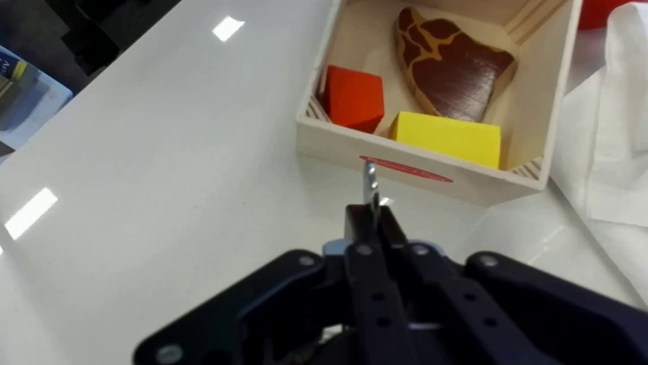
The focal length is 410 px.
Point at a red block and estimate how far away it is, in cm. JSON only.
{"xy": [354, 87], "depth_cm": 23.9}
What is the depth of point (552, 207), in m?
0.27
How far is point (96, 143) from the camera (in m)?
0.28
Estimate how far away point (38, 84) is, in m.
1.05
